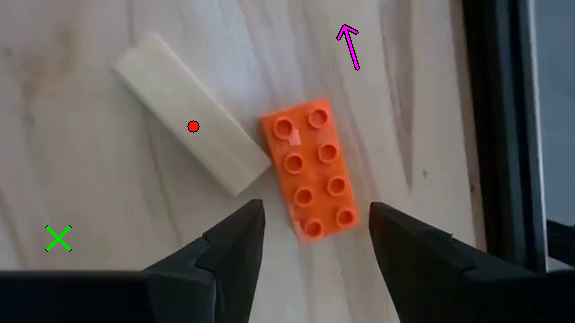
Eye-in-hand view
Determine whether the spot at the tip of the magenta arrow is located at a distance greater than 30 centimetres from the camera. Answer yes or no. No.
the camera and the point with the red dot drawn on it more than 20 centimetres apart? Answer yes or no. No.
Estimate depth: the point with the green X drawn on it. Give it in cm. 13.7
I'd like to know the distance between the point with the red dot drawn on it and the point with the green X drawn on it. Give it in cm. 8.4
